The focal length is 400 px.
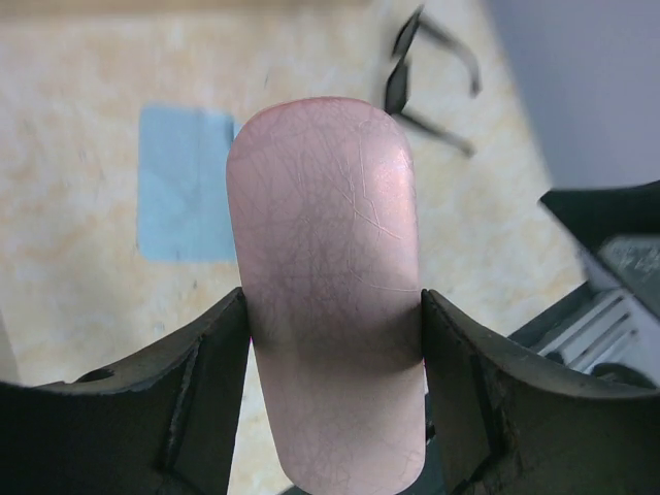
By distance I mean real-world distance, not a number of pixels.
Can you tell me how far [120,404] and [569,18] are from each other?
764 millimetres

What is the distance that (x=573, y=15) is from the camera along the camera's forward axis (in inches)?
23.56

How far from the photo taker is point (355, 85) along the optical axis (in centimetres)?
46.0

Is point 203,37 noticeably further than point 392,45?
No

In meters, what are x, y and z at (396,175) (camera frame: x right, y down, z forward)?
(0.019, -0.022, 0.125)

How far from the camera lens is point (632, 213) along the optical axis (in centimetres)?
27.4

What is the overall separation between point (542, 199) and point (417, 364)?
0.636ft

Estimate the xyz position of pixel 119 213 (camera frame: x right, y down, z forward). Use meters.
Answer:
(-0.169, -0.027, 0.313)

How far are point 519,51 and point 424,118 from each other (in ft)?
0.93

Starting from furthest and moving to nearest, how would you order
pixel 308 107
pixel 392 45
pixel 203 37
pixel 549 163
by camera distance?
1. pixel 549 163
2. pixel 392 45
3. pixel 203 37
4. pixel 308 107

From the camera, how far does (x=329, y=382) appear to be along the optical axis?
13.4 centimetres

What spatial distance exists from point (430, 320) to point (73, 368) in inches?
10.60

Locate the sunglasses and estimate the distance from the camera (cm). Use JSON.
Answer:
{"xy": [397, 90], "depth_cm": 44.9}

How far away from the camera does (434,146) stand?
50.6 cm

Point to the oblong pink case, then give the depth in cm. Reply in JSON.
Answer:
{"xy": [326, 248], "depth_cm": 12.4}

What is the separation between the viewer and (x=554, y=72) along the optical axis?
0.64 meters

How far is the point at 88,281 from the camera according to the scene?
294mm

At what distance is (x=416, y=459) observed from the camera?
0.15m

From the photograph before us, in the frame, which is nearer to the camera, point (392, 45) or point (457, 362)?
point (457, 362)
